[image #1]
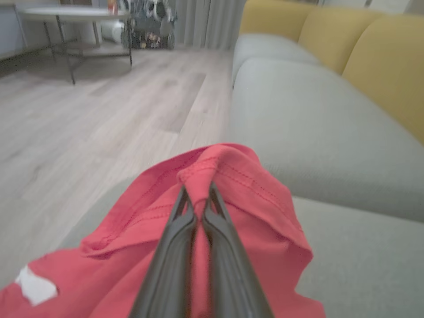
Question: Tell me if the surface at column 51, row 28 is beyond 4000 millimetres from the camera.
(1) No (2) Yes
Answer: 1

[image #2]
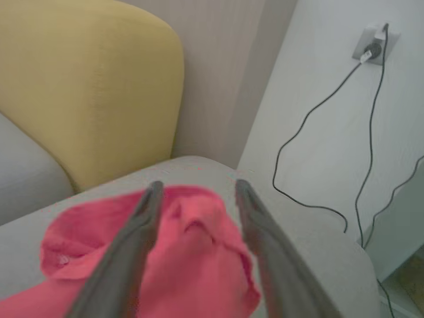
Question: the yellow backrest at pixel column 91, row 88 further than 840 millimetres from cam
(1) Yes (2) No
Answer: 2

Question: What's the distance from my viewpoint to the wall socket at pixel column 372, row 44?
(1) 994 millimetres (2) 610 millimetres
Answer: 2

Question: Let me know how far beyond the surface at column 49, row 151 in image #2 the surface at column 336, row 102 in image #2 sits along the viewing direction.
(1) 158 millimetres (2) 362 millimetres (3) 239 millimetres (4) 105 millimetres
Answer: 1

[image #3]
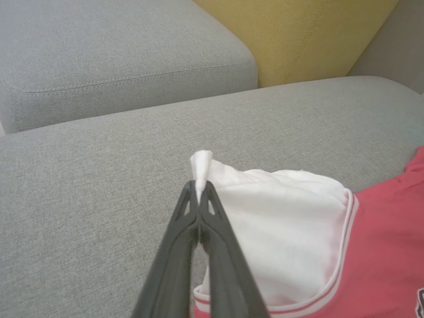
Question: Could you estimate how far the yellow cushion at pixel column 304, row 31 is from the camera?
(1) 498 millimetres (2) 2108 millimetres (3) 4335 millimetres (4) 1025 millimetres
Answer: 1

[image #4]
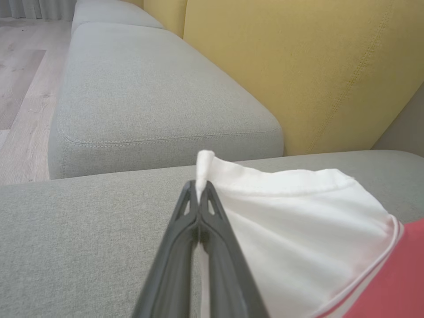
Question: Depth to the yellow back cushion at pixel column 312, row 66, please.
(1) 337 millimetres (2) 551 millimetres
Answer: 2

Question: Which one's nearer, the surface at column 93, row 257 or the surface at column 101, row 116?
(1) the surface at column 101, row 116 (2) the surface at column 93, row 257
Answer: 2

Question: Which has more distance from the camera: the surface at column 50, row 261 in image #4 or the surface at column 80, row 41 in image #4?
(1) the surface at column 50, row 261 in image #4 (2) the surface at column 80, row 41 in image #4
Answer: 2

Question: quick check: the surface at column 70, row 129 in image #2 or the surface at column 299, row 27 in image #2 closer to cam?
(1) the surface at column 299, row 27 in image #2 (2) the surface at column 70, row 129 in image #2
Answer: 2

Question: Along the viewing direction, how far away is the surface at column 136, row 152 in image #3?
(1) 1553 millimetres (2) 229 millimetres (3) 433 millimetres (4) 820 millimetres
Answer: 2

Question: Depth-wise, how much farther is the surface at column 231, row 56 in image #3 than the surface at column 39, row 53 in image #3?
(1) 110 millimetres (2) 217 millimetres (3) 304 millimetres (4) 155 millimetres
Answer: 4

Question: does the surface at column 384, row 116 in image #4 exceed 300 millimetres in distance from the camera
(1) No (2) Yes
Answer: 2

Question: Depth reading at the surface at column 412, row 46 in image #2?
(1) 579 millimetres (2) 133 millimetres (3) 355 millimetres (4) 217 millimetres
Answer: 1

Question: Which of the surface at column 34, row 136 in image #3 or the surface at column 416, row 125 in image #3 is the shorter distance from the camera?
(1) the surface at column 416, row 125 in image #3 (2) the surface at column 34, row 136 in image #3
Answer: 2

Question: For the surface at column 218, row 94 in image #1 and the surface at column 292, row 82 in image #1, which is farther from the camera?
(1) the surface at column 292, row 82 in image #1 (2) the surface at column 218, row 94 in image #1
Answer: 2

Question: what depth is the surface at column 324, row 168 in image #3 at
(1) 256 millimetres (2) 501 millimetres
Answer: 1

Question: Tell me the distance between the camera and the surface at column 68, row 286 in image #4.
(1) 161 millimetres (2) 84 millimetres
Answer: 1

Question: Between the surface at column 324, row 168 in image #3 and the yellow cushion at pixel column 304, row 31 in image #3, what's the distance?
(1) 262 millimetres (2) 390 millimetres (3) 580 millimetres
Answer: 2

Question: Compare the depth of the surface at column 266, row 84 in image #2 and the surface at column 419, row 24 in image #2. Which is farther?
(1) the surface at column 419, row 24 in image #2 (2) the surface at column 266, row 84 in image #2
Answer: 2

